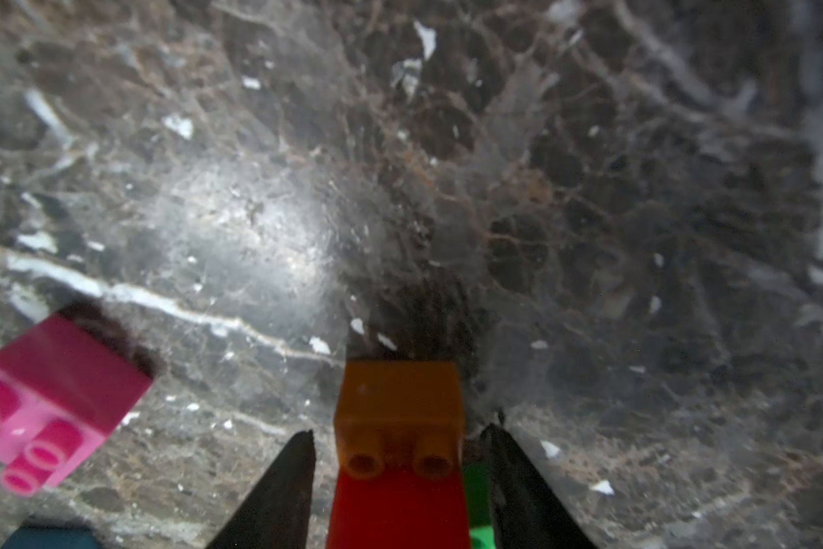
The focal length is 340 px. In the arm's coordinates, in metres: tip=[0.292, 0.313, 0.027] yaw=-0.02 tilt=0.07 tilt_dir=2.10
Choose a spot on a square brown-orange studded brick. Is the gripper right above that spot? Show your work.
Square brown-orange studded brick: at (400, 394)
Spot straight below the gripper: (397, 448)
Error right in the picture ≈ 0.001 m
Error up in the picture ≈ 0.019 m
Picture right, in the arm's axes = (cos(yaw), sin(yaw)) = (cos(-0.02), sin(-0.02)) = (1.000, -0.020)
Picture up, in the arm's axes = (-sin(yaw), cos(yaw)) = (0.020, 1.000)
Move = error right · picture right + error up · picture up = 0.001 · (1.000, -0.020) + 0.019 · (0.020, 1.000) = (0.001, 0.019) m
Goal = tip + move = (0.292, 0.313) + (0.001, 0.019) = (0.293, 0.332) m
Length of the move = √(0.001² + 0.019²) = 0.019 m
Lined up (within 0.02 m)? 0.019 < 0.02, so yes
